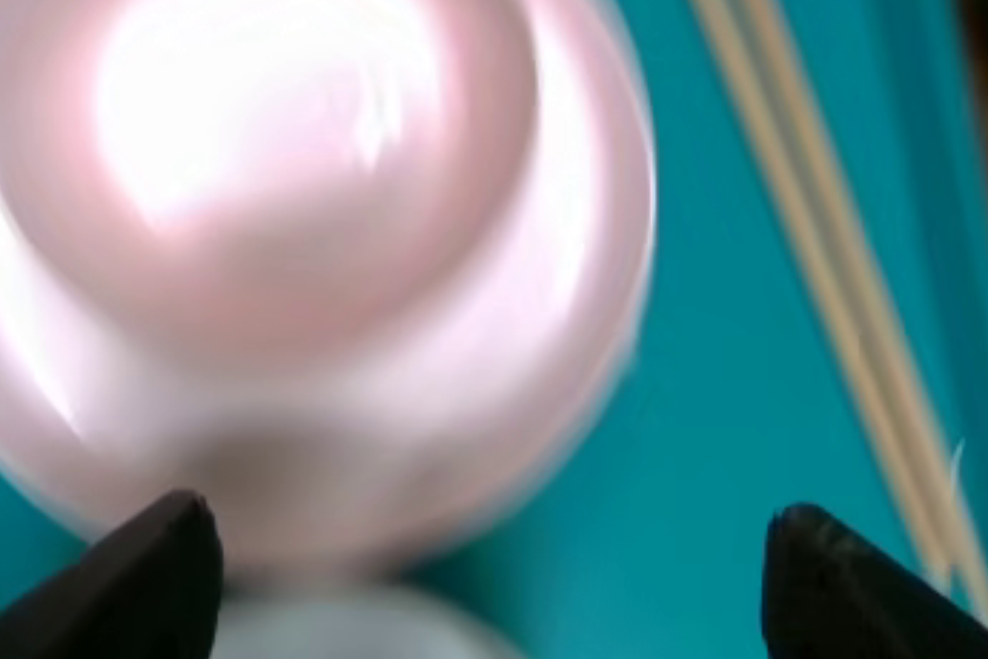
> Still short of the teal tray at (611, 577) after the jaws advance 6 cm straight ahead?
Yes.
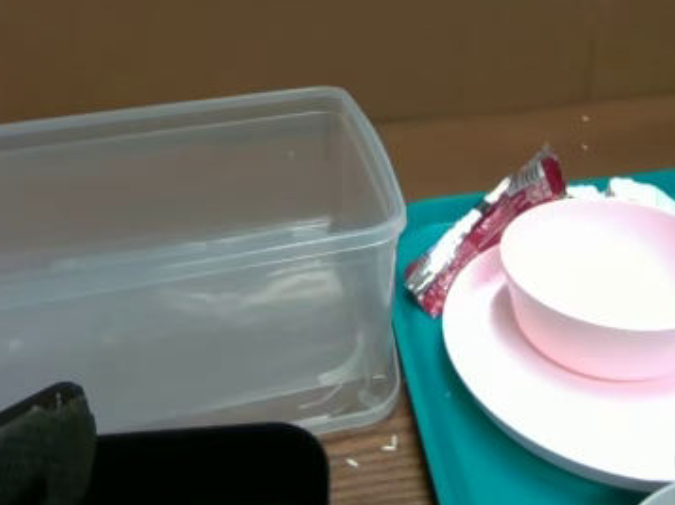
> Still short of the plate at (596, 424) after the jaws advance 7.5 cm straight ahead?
Yes.
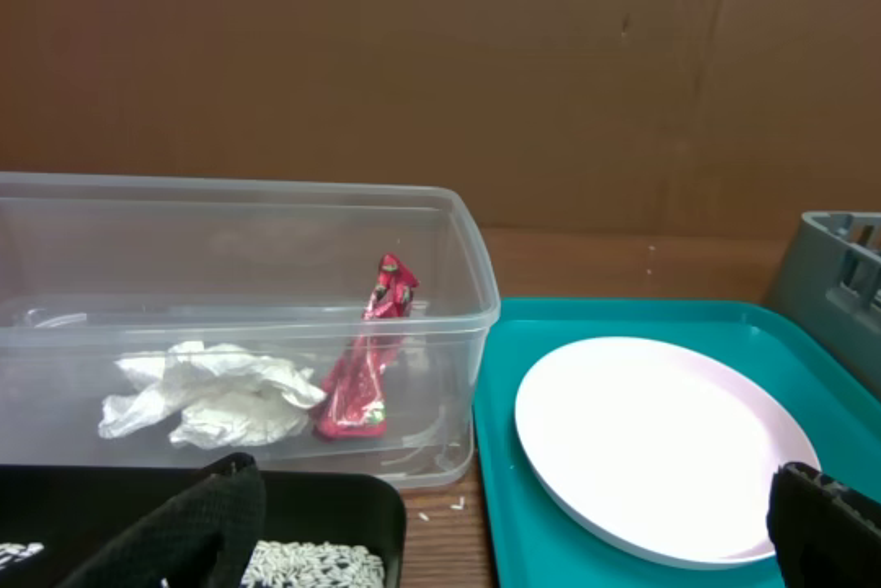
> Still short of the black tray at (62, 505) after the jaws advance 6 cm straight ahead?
Yes.
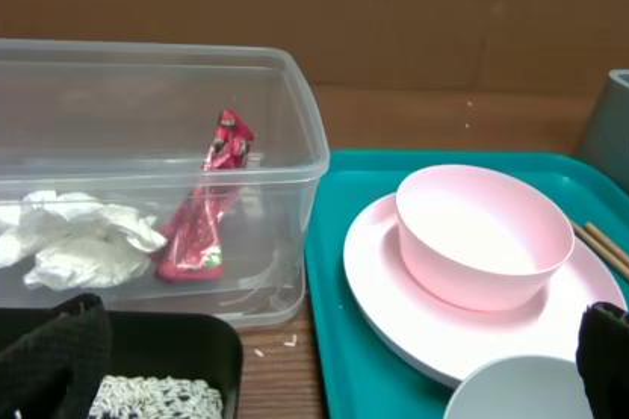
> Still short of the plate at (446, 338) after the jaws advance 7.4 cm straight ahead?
Yes.
